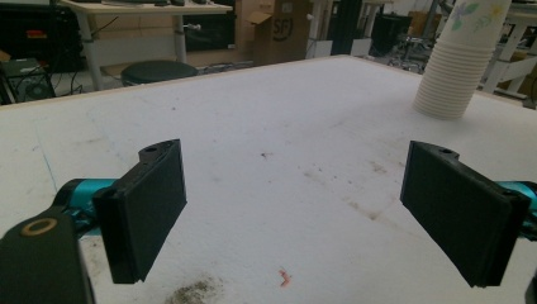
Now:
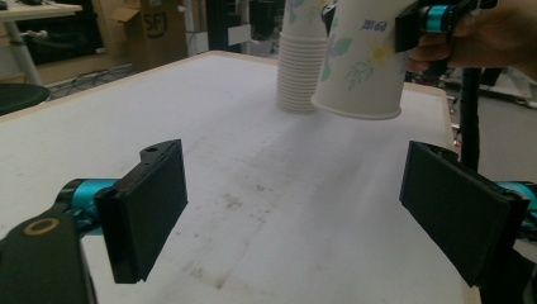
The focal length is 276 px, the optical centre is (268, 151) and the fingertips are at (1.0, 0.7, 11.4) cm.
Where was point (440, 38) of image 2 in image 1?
out of view
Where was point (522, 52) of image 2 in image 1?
out of view
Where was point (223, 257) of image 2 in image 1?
[374, 201]
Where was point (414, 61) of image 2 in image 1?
out of view
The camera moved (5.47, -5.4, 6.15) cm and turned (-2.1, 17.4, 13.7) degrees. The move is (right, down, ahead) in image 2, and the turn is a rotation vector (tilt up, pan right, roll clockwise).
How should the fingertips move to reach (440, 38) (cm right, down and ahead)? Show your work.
In image 1: out of view, so can't triangulate
Depth by eye ≈ 23.2 cm
Right of the camera ≈ 14.6 cm
Down from the camera ≈ -9.6 cm
Offset = (right, down, depth) − fingertips = (14.6, -9.6, 23.2) − (1.0, 0.7, 11.4) = (13.6, -10.3, 11.8) cm
Between the fingers? no
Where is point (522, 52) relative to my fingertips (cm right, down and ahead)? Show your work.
In image 1: out of view, so can't triangulate
Depth by eye ≈ 24.0 cm
Right of the camera ≈ 22.3 cm
Down from the camera ≈ -8.7 cm
Offset = (right, down, depth) − fingertips = (22.3, -8.7, 24.0) − (1.0, 0.7, 11.4) = (21.3, -9.4, 12.6) cm
Between the fingers? no
